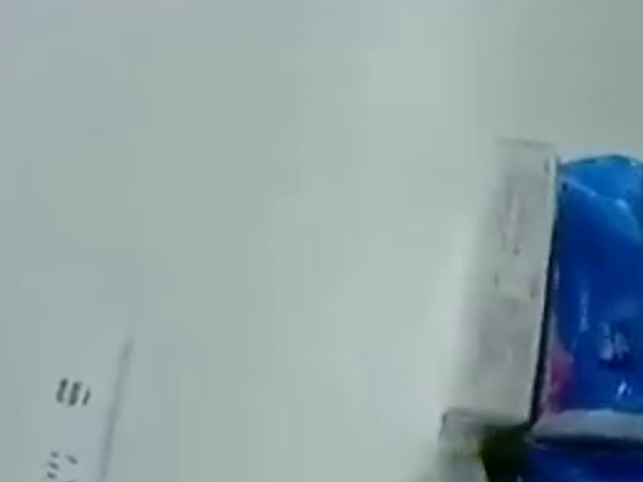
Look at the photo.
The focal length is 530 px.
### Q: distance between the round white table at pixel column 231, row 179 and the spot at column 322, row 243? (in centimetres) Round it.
That's roughly 7 centimetres.

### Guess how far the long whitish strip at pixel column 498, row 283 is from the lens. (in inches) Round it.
It's about 7 inches away.

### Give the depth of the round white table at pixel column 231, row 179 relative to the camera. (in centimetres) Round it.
31 centimetres.

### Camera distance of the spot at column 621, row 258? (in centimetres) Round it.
Estimated at 17 centimetres.

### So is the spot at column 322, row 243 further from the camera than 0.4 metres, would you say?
Nope.

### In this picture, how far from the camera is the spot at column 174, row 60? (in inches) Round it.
Looks like 15 inches.

